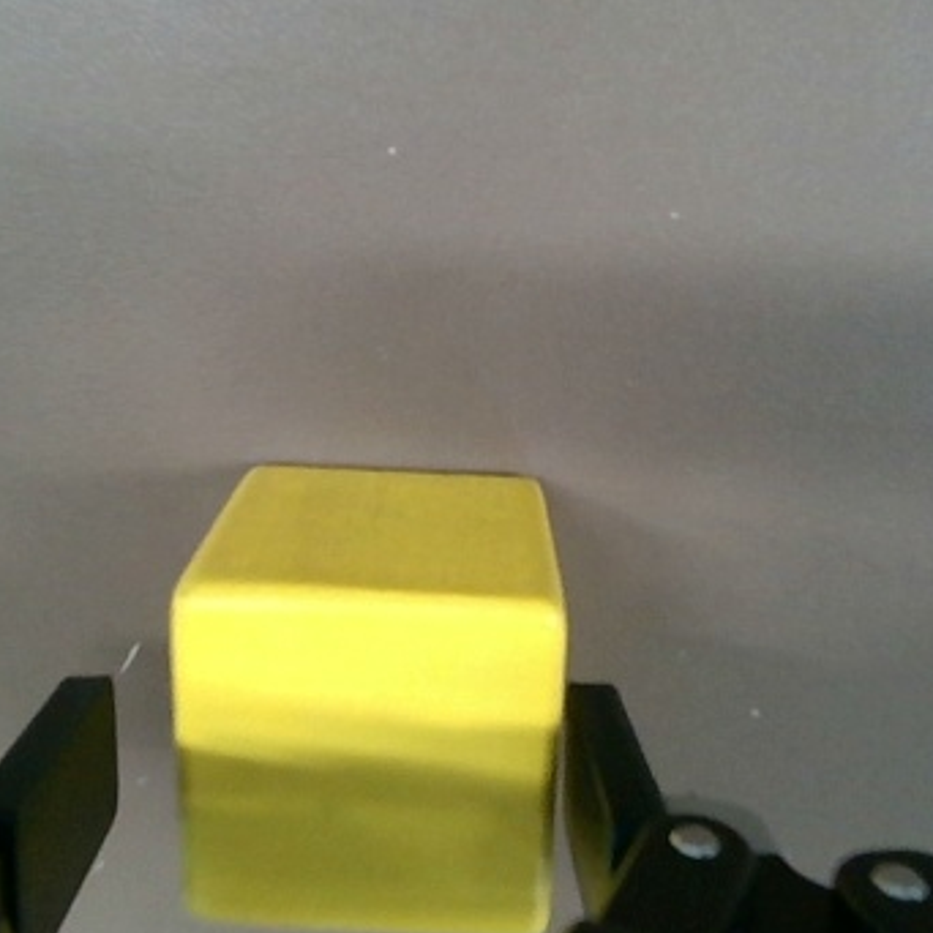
the yellow block seen at [369, 617] measured width: 4.8 centimetres
